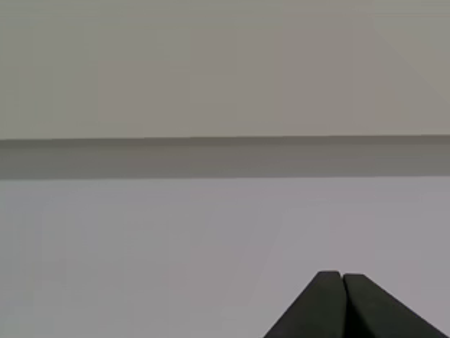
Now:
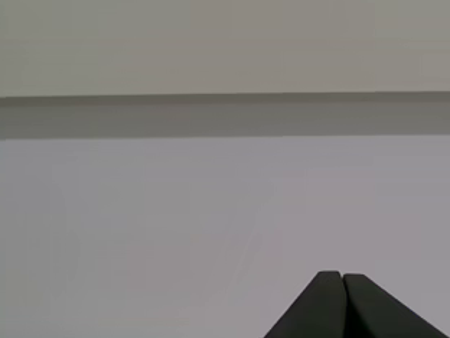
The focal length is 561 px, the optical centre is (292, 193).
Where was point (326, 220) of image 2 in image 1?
[326, 260]
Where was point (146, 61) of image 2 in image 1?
[142, 107]
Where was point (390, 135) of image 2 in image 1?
[390, 176]
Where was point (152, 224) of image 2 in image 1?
[149, 265]
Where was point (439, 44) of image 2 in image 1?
[440, 90]
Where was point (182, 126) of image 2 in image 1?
[179, 168]
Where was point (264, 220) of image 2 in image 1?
[263, 260]
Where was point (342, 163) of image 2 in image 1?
[341, 205]
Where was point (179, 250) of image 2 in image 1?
[177, 290]
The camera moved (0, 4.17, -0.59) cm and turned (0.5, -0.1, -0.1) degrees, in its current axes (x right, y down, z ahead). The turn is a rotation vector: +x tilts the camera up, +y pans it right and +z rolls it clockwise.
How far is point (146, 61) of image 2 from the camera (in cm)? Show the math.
Match in image 1: (142, 107)
Lens distortion: small
With the camera's turn undone = (142, 107) rotated by (-0.5, 0.1, 0.1) degrees = (143, 112)
Shift in y = 112 - 61 = 51 px
Pixels from centre = 112 - 193 = -81 px
Depth = (focal length × move down - pixels from centre × move ahead) / shift = (561 × 4.17 - (-81) × (-0.59)) / 51 = (2339.37 - 47.79) / 51 = 2291.58 / 51 = 44.9 cm
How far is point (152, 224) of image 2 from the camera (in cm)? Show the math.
Match in image 1: (149, 265)
Lens distortion: small
With the camera's turn undone = (149, 265) rotated by (-0.5, 0.1, 0.1) degrees = (150, 270)
Shift in y = 270 - 224 = 46 px
Pixels from centre = 270 - 193 = 77 px
Depth = (focal length × move down - pixels from centre × move ahead) / shift = (561 × 4.17 - 77 × (-0.59)) / 46 = (2339.37 - (-45.43)) / 46 = 2384.8 / 46 = 51.8 cm
